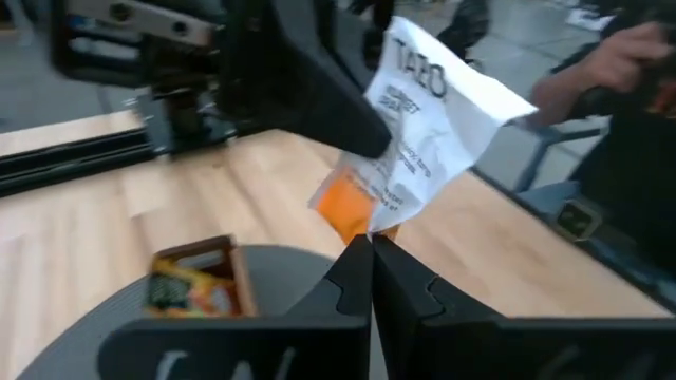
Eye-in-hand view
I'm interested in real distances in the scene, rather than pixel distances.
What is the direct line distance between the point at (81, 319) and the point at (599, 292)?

approximately 21.5 inches

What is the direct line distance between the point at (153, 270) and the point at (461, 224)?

approximately 14.3 inches

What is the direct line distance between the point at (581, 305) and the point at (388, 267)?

approximately 15.8 inches

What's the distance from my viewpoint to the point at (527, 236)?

approximately 17.6 inches

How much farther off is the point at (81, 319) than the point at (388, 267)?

approximately 9.6 inches

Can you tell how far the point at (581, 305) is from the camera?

approximately 14.7 inches

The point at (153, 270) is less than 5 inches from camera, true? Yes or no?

no

